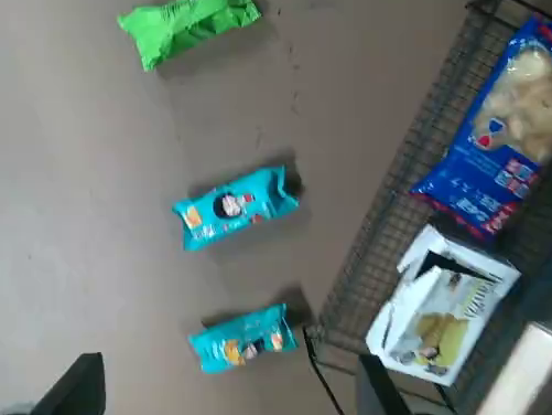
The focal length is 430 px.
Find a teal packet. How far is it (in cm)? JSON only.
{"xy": [225, 347], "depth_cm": 47.6}
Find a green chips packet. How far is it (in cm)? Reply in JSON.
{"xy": [163, 30], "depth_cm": 39.2}
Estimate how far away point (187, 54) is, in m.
0.43
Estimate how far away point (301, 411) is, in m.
0.54
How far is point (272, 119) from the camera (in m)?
0.45
